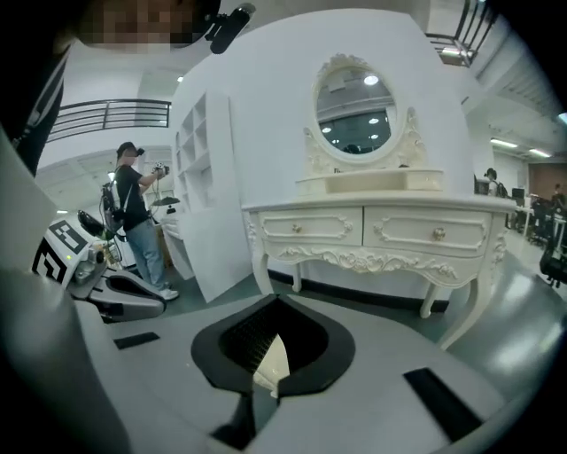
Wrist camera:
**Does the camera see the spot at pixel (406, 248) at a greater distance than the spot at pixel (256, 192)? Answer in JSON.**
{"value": false}

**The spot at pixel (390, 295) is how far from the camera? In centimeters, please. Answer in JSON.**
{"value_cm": 67.3}

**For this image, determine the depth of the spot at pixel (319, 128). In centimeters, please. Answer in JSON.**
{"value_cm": 64.8}

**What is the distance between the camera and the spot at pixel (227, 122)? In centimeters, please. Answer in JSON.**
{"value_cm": 103.6}

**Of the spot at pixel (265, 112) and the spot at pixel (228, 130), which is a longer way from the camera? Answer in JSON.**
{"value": "spot at pixel (228, 130)"}

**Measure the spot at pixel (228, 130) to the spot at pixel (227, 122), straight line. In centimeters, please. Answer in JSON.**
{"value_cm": 8.8}

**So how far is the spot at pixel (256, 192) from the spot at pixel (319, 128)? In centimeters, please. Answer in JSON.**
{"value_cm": 66.4}

